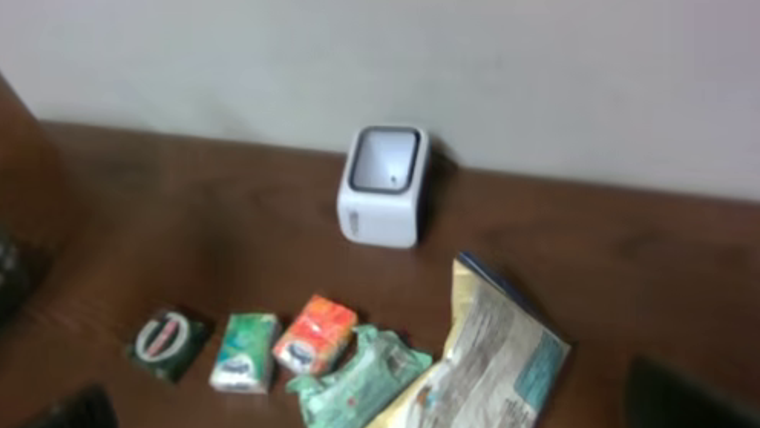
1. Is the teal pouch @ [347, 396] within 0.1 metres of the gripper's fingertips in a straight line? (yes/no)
No
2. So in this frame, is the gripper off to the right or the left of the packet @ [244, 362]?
right
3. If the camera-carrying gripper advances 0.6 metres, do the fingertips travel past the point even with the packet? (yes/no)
Yes
